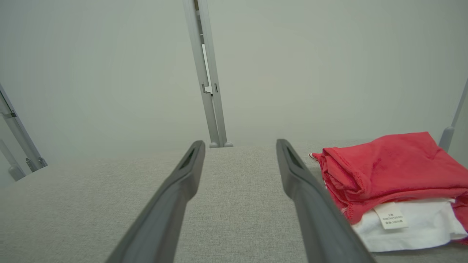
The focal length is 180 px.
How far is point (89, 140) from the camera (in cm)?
89.5
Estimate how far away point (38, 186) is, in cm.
42.0
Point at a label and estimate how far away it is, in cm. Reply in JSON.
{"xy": [392, 219], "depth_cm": 19.9}
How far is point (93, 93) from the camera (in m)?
0.795
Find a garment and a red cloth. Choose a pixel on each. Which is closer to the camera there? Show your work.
Garment: at (393, 240), depth ≈ 19.4 cm
Red cloth: at (397, 168), depth ≈ 24.0 cm
Depths: 19.4 < 24.0
Closer to the camera: garment
